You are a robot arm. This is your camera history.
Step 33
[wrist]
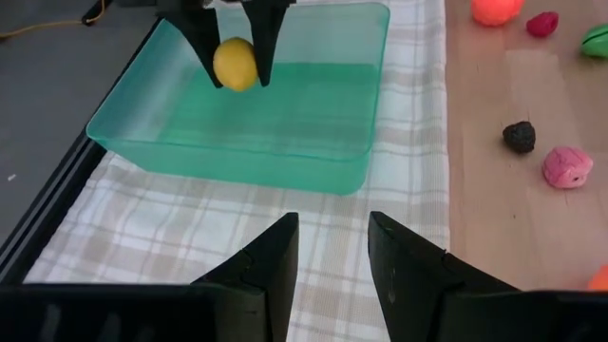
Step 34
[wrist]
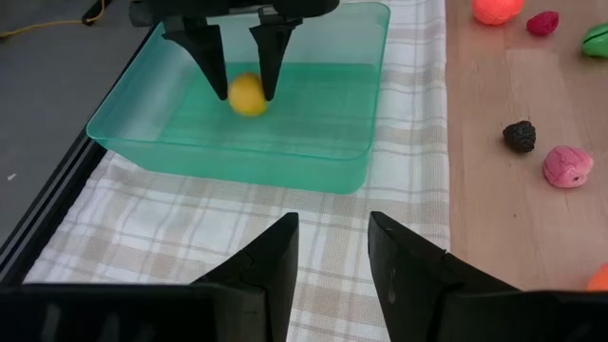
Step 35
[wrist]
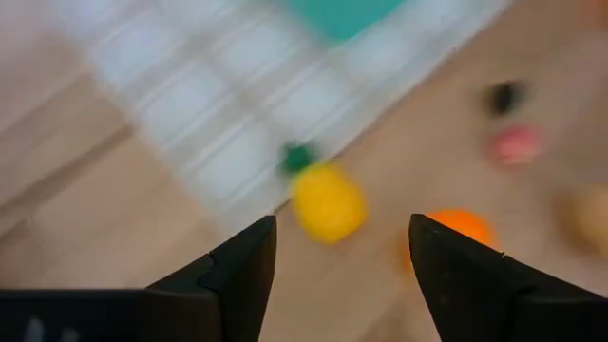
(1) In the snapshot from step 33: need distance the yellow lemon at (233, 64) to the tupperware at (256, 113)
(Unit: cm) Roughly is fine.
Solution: I'd say 8cm.
